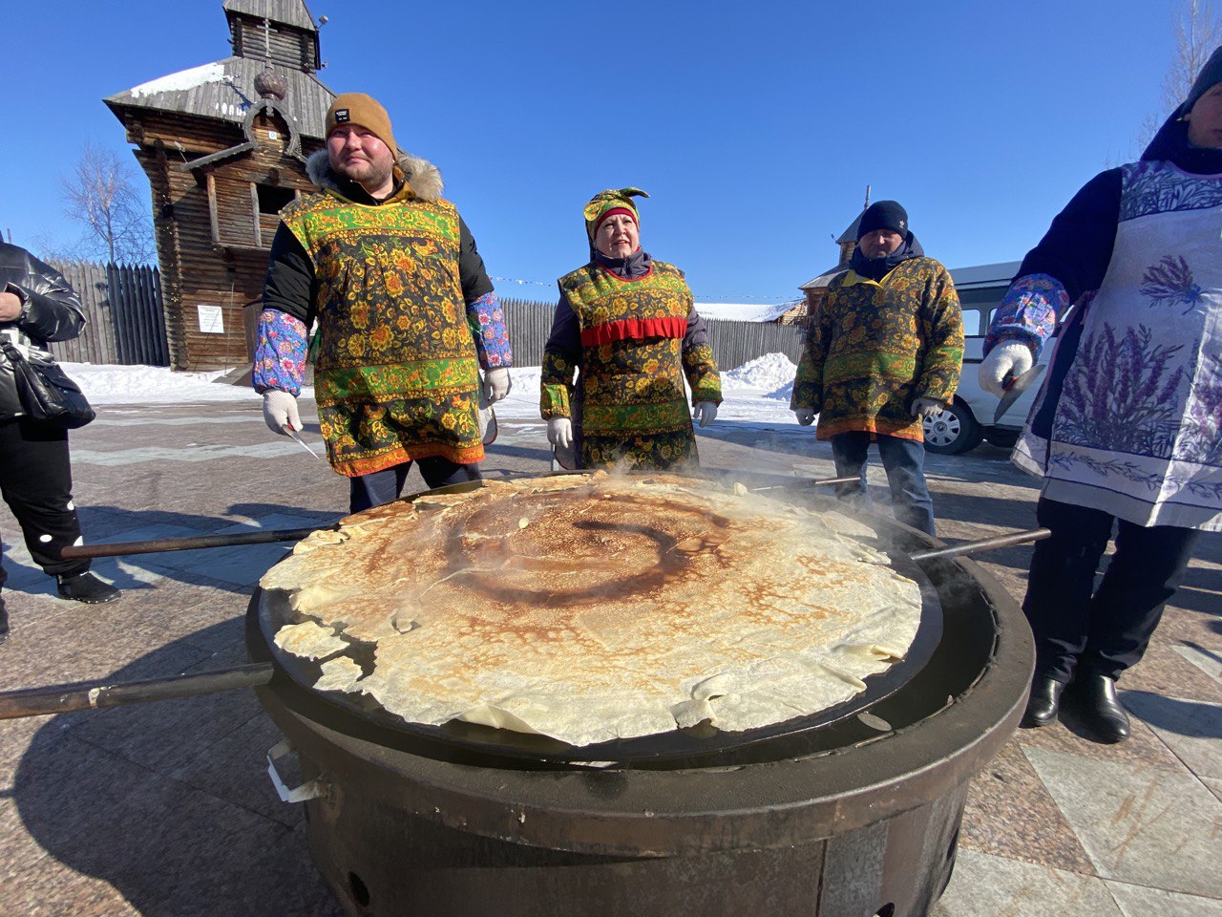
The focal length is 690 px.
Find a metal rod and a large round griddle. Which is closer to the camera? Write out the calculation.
Metal rod: at (184, 543), depth ≈ 155.4 cm
Large round griddle: at (550, 750), depth ≈ 101.6 cm
Comparison: 101.6 < 155.4
Answer: large round griddle
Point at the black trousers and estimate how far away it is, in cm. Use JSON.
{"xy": [1106, 607], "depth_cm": 201.9}
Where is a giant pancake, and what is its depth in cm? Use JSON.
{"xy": [598, 609], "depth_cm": 134.5}
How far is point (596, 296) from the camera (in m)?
2.56
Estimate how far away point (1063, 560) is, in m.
2.01
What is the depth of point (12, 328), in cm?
246.2
